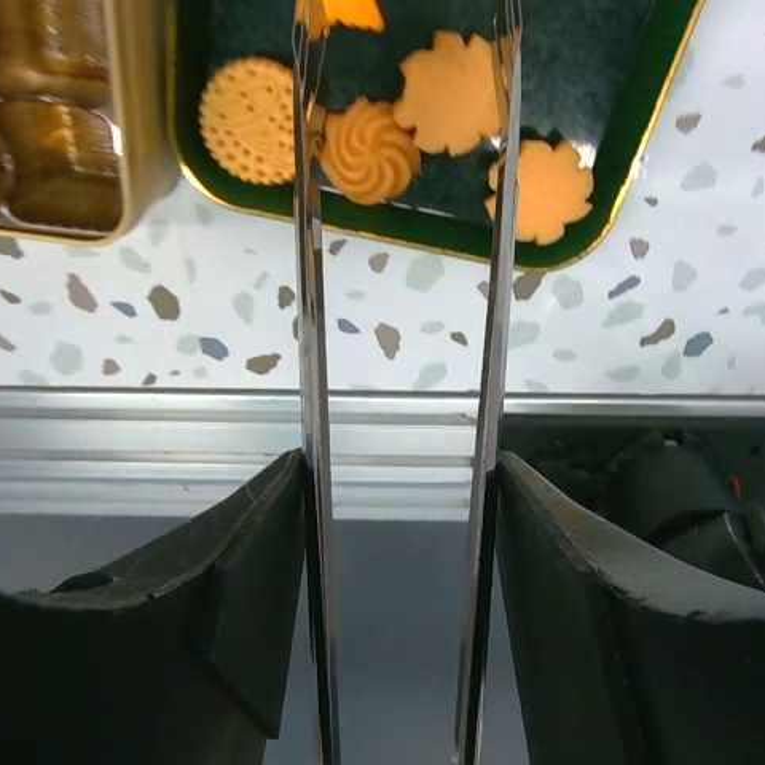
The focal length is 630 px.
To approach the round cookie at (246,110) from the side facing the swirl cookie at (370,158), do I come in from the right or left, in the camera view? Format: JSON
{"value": "right"}

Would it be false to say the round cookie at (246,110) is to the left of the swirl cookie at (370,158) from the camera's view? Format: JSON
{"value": "no"}

